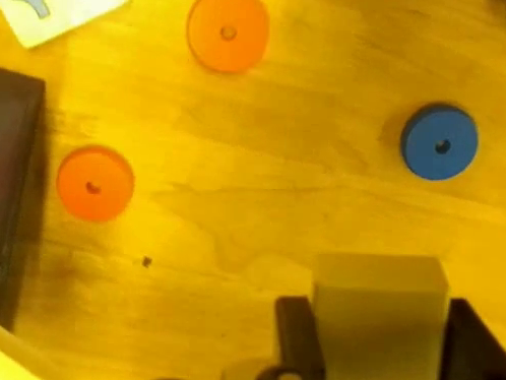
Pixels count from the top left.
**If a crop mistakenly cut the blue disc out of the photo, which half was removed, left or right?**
Right

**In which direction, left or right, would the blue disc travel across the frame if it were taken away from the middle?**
Right

